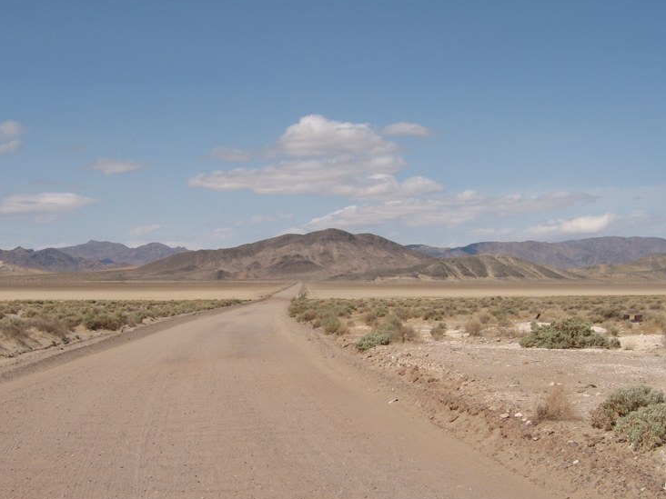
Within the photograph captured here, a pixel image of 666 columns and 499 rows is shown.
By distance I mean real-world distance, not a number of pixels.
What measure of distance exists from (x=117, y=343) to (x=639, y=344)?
18.8 m

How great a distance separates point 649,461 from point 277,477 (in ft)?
14.7

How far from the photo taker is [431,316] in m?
40.9

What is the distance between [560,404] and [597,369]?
17.8 ft

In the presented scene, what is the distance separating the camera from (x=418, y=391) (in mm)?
14181

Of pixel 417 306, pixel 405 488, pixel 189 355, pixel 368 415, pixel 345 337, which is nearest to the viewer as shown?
pixel 405 488

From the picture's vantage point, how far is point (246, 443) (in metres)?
9.85

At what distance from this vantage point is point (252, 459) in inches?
353

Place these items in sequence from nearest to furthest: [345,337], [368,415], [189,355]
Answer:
[368,415] < [189,355] < [345,337]

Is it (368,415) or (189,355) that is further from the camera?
(189,355)

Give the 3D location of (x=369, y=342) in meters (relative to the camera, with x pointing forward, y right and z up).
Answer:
(22.51, 1.20, -3.05)

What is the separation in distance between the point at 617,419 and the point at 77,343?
865 inches

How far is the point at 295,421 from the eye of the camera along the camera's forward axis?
11413 mm

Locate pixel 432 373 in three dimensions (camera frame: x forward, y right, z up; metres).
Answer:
(16.10, 2.33, -2.91)

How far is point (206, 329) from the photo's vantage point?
106 ft

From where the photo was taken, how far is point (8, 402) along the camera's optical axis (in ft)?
43.5

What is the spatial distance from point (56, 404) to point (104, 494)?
6.22m

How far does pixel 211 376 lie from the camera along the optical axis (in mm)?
16567

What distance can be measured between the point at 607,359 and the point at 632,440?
893 cm

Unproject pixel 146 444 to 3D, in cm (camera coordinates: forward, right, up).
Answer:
(974, -267, -280)

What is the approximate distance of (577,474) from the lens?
8.14 meters

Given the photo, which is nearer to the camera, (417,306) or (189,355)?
(189,355)

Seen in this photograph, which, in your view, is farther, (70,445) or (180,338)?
(180,338)
